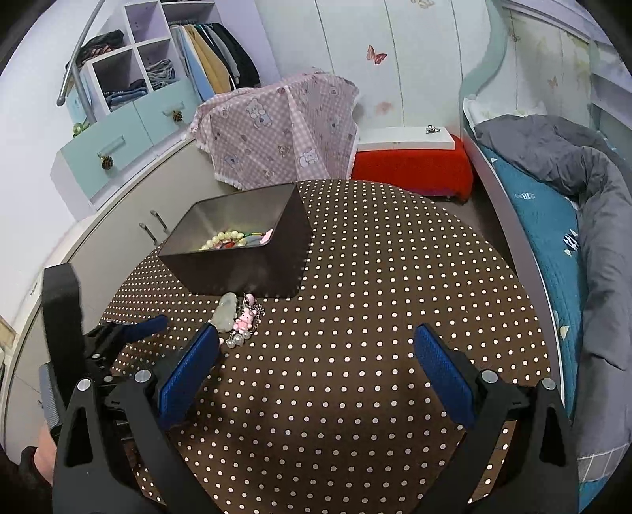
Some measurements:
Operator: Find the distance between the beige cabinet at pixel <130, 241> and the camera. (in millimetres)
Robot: Close to 666 millimetres.
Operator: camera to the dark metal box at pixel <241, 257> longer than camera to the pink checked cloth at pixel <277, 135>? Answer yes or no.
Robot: no
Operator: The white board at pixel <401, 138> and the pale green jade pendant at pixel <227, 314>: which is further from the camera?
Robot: I think the white board.
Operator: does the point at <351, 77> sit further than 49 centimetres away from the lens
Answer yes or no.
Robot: yes
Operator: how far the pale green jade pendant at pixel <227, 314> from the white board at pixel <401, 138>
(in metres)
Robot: Approximately 1.331 metres.
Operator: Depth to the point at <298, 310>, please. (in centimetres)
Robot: The camera is 21.5 centimetres from the point at <298, 310>.
